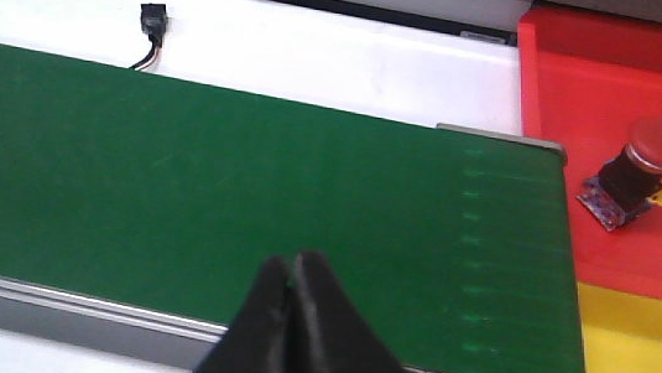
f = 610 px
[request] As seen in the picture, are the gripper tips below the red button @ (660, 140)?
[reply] yes
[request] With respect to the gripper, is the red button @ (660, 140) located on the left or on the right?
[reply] right
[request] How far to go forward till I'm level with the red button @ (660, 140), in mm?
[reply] 246 millimeters
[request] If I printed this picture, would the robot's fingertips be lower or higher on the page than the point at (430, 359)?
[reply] higher
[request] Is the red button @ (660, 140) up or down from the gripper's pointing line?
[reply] down
